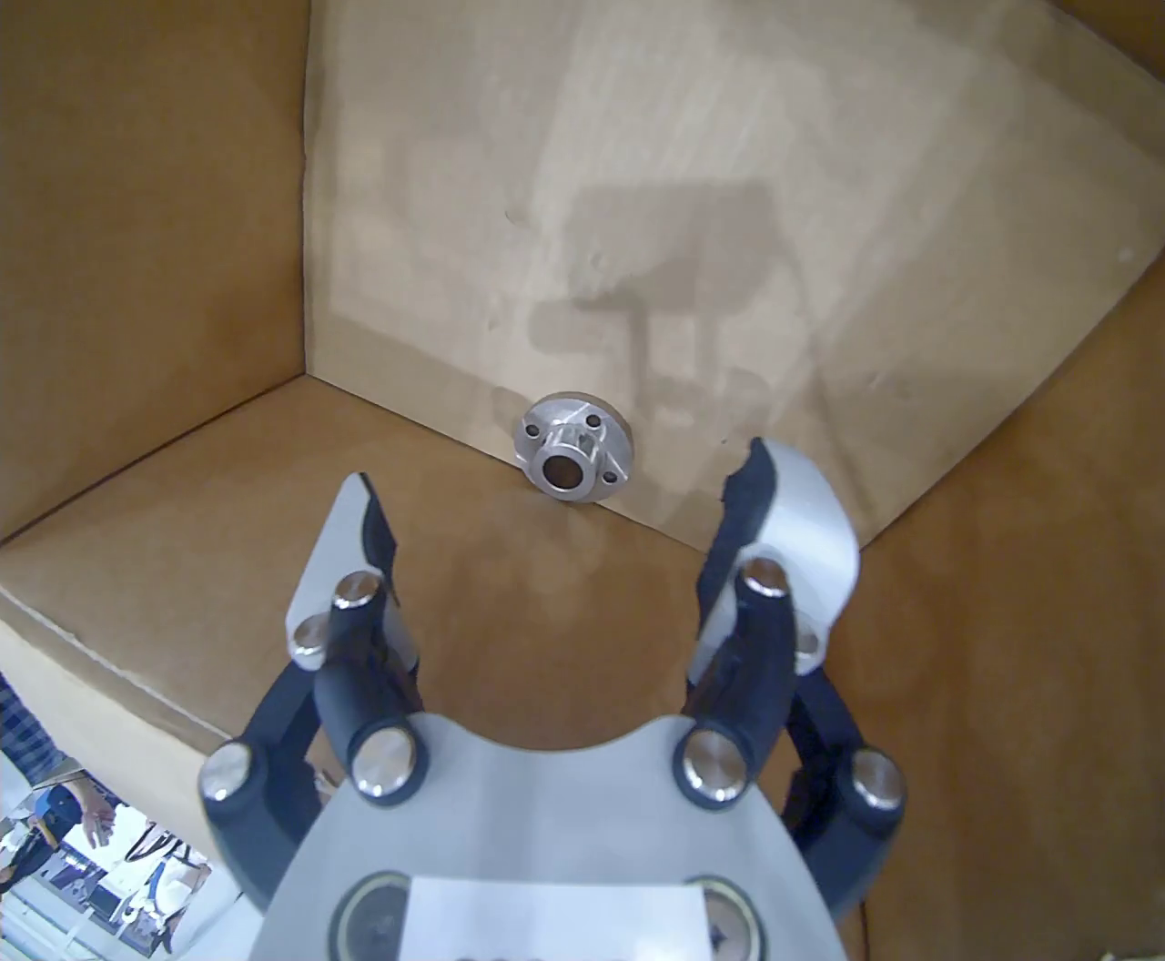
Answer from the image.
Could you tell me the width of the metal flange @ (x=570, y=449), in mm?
56 millimetres.

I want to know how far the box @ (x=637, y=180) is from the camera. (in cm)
14 centimetres.

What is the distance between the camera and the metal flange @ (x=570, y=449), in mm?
191 millimetres.

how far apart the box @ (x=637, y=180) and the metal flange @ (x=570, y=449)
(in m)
0.10 metres.

